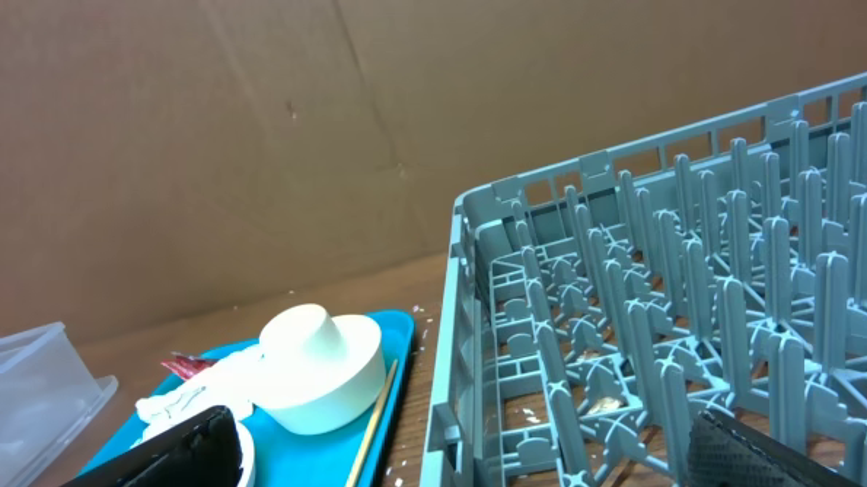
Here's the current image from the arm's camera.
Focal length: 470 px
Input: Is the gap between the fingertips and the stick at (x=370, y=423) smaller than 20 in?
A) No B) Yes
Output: B
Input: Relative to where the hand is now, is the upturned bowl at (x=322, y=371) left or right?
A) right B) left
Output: B
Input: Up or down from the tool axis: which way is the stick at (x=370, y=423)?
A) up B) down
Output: B
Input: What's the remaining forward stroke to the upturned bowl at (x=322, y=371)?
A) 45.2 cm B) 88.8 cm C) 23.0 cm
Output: C
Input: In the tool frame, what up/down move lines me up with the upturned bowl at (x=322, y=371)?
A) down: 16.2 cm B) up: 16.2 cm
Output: A
